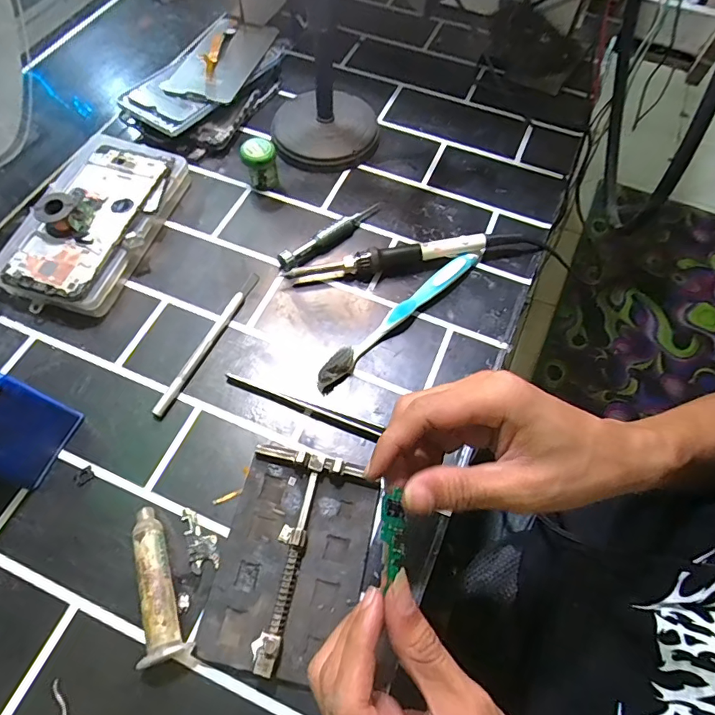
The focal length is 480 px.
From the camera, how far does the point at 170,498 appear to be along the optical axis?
0.324 metres

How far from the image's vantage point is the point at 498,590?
428 mm

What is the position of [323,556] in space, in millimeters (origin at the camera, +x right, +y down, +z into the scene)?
(-21, 126, 303)

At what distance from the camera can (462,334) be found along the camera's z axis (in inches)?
15.46

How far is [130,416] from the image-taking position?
0.352m

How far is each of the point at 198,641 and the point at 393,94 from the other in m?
0.535

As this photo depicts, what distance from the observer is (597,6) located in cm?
66.1

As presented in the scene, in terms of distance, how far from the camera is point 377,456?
0.782 ft

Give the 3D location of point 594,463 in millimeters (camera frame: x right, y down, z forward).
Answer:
(114, 51, 231)

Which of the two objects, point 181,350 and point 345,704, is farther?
point 181,350

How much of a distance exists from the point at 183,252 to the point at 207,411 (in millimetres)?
157

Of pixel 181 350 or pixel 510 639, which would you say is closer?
pixel 181 350

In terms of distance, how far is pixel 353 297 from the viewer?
0.404m

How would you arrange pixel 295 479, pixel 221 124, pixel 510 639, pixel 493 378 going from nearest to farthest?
1. pixel 493 378
2. pixel 295 479
3. pixel 510 639
4. pixel 221 124

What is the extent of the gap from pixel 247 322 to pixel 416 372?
0.142 metres

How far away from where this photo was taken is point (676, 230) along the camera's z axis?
1477 mm

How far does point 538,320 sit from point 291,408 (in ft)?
3.714

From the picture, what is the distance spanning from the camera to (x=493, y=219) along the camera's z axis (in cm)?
46.0

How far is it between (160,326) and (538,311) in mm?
1157

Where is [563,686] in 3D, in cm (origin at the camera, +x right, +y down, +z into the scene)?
(17.1, 27.3, 39.7)

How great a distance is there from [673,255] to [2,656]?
1711 mm

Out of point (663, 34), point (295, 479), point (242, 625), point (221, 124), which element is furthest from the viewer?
point (663, 34)
